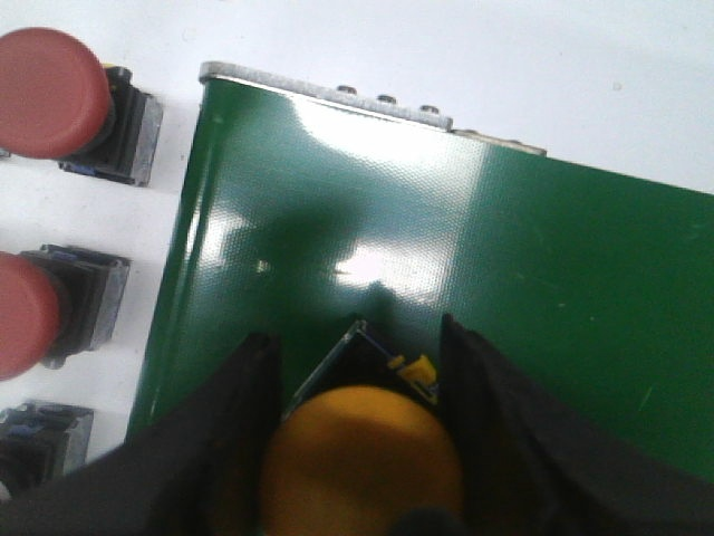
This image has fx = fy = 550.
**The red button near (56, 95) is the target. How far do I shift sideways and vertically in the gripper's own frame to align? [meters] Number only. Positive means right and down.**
[-0.086, -0.056]

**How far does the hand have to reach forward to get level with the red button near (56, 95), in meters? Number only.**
0.069

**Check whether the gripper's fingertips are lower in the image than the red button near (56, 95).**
yes

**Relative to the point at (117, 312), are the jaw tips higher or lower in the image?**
lower

